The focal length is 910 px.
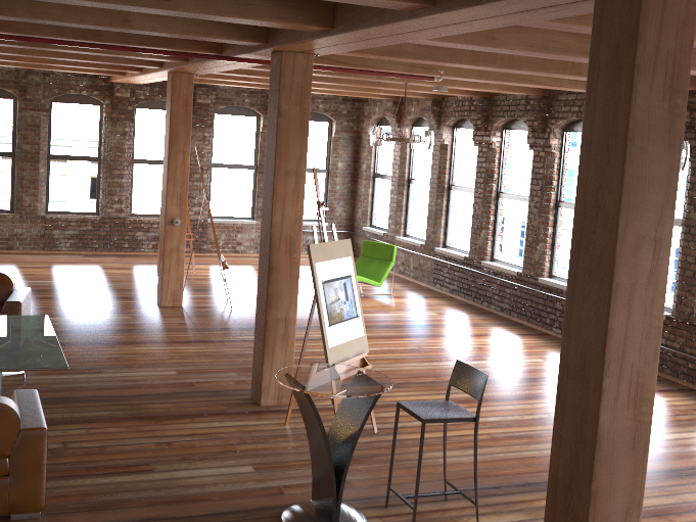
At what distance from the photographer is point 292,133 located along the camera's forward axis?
7.69m

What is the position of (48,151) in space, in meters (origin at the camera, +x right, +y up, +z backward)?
(-5.29, 1.93, -15.82)

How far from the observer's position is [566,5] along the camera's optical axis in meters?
4.27

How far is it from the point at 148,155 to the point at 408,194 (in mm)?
4819

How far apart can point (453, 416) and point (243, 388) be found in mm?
3235

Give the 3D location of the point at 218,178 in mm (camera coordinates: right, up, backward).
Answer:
(-2465, 1573, -17096)

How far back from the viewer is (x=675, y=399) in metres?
9.22

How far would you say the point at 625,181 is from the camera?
3.65m

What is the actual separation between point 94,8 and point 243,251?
10.6 metres

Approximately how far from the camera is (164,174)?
11902 millimetres

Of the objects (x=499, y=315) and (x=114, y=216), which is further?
(x=114, y=216)

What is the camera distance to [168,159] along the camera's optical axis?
460 inches

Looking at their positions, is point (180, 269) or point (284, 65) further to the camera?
point (180, 269)

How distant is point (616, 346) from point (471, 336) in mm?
7801

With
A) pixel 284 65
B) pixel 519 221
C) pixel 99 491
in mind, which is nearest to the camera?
pixel 99 491

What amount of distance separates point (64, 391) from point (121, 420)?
93 centimetres

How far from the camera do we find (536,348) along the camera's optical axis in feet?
36.4

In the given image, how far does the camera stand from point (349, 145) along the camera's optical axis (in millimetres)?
17870

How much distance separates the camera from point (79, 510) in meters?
5.60

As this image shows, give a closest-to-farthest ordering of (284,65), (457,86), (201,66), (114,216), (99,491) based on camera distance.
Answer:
(99,491), (284,65), (201,66), (457,86), (114,216)

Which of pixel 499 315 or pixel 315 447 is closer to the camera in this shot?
pixel 315 447

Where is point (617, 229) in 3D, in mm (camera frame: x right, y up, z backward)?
(1088, 129, -3676)

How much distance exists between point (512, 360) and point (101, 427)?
5.05 m
